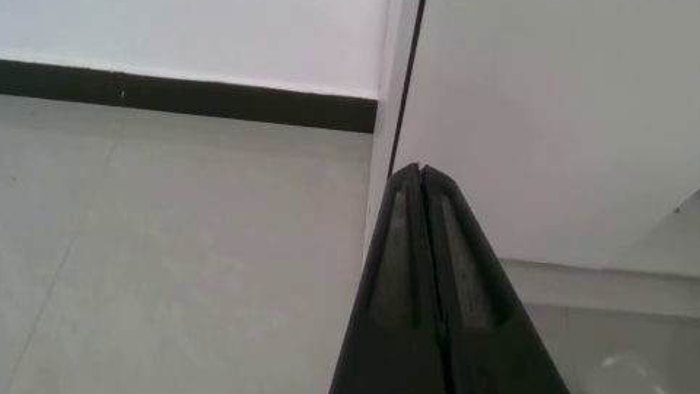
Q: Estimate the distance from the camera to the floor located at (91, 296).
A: ~62.2 cm
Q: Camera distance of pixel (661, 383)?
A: ~60.3 cm
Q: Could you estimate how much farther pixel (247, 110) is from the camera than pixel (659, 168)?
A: ~38.1 cm
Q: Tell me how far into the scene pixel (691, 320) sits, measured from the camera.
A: ~64.9 cm
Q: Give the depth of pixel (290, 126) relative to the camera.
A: ~77.7 cm
